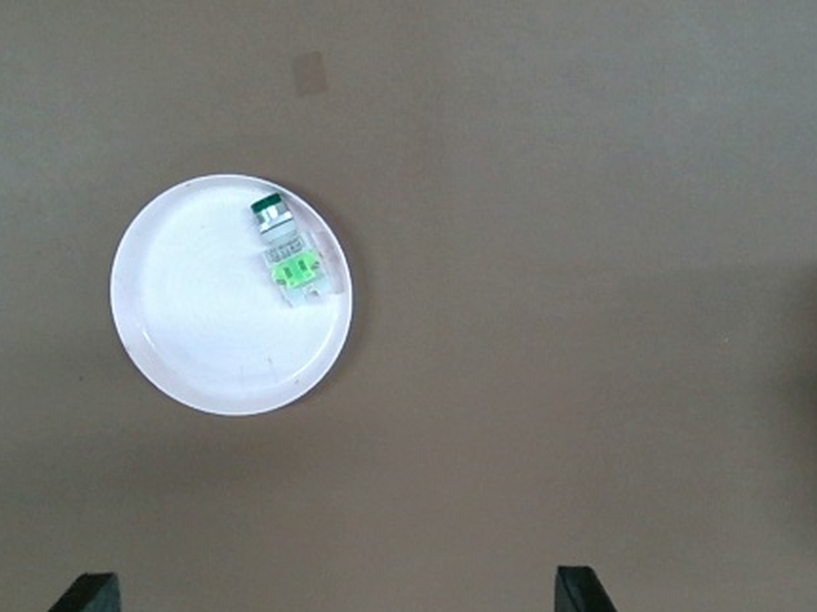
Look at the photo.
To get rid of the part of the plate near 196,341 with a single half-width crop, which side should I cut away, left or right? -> Left.
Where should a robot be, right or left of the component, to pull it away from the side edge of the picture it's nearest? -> Right.
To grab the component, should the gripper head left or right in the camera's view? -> Left.
